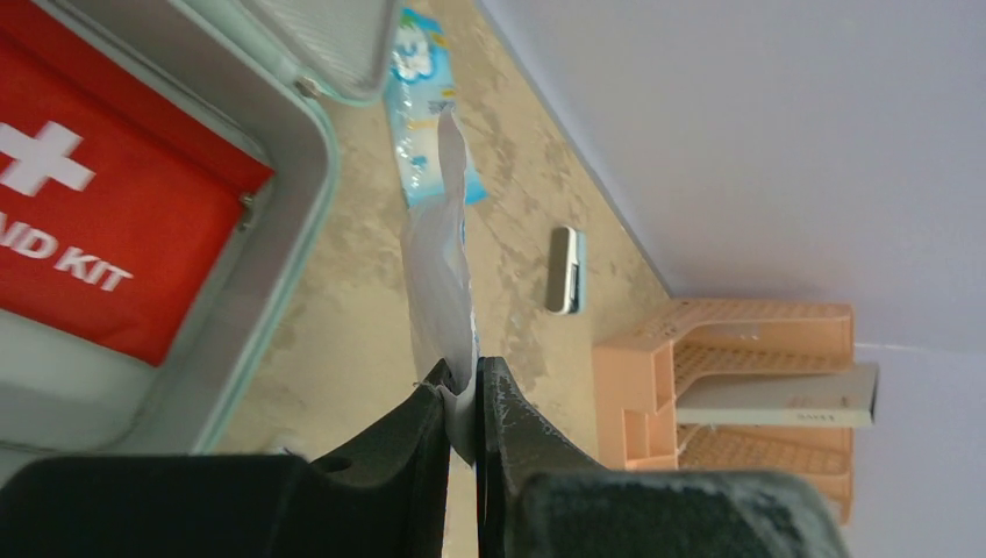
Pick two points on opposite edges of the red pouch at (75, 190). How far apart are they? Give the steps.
Actual size ≈ 13.0 cm
Endpoints: (6, 309), (139, 81)
Apparent size = √((139 − 6)² + (309 − 81)²) = 264 px
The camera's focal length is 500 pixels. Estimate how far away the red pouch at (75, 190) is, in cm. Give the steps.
Distance = focal length × actual size / apparent size = 500 × 13.0 / 264 = 24.6 cm
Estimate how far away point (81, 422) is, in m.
0.26
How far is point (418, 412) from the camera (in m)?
0.10
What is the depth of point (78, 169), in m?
0.24
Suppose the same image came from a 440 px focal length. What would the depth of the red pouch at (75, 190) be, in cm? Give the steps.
Distance = focal length × actual size / apparent size = 440 × 13.0 / 264 = 21.7 cm
